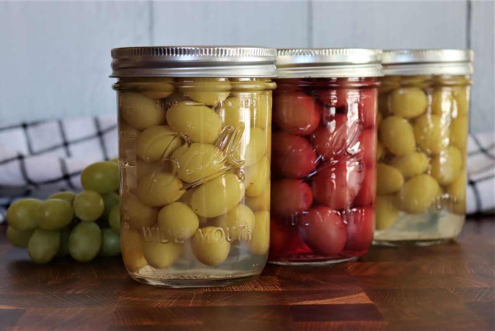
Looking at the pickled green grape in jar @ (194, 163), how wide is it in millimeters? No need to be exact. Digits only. 81
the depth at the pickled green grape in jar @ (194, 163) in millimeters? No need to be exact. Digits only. 444
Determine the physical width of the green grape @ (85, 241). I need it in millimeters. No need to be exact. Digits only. 20
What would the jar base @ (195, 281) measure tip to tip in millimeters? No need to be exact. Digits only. 68
